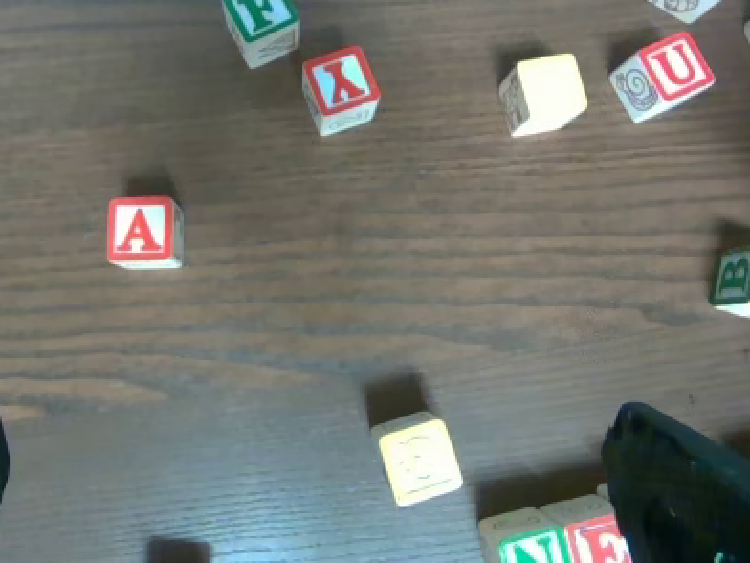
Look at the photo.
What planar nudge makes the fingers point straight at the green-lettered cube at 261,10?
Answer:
Left by 2.0 cm and up by 2.9 cm
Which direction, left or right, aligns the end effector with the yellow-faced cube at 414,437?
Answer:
Right
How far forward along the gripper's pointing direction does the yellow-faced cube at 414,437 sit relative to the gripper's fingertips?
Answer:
13.2 cm
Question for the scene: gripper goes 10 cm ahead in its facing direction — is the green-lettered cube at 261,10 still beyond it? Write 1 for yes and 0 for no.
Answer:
1
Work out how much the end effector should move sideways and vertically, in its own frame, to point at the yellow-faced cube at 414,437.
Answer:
Right by 5.0 cm and down by 13.4 cm
